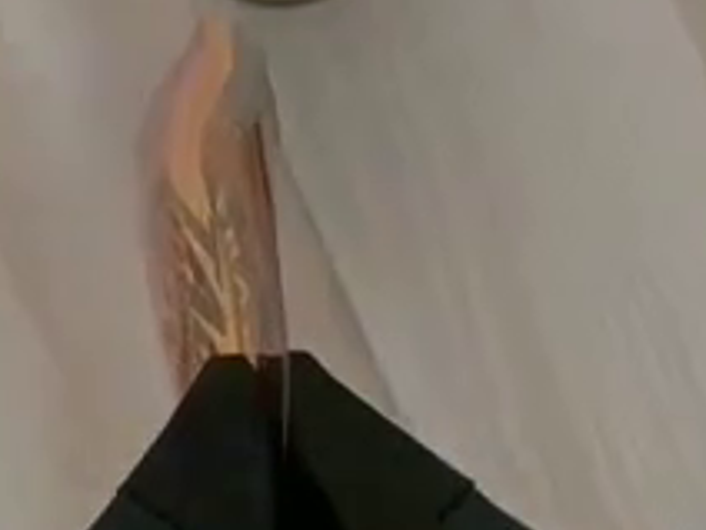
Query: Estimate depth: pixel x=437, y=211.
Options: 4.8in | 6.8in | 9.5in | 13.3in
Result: 9.5in
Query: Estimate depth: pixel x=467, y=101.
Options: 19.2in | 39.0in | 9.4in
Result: 9.4in
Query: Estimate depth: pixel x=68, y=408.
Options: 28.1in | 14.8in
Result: 14.8in
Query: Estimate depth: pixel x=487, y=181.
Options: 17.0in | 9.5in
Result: 9.5in
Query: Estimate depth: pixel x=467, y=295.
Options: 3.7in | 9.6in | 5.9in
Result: 9.6in
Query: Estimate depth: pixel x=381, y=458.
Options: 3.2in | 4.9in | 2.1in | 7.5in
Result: 3.2in
